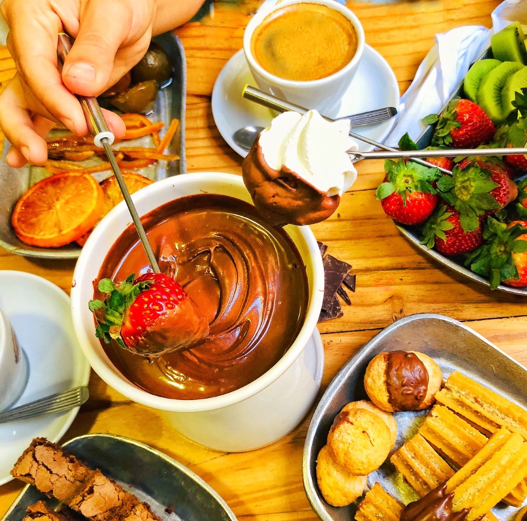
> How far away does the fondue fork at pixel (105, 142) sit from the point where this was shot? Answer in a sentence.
Looking through the camera, the fondue fork at pixel (105, 142) is about 13.3 in away.
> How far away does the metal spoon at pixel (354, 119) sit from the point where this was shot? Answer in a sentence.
Looking through the camera, the metal spoon at pixel (354, 119) is about 19.5 in away.
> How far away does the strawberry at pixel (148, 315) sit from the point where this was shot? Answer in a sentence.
Looking through the camera, the strawberry at pixel (148, 315) is about 12.1 in away.
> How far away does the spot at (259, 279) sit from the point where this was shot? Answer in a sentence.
Looking through the camera, the spot at (259, 279) is about 14.2 in away.
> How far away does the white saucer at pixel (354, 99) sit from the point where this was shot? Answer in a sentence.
Looking through the camera, the white saucer at pixel (354, 99) is about 20.6 in away.
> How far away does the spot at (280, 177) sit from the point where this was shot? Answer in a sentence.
Looking through the camera, the spot at (280, 177) is about 12.8 in away.
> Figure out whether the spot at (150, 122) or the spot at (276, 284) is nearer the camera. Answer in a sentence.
Of the spot at (276, 284) and the spot at (150, 122), the lower depth value goes to the spot at (276, 284).
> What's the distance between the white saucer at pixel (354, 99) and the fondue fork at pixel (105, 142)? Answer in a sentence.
In the real scene, the white saucer at pixel (354, 99) and the fondue fork at pixel (105, 142) are separated by 9.7 in, point to point.
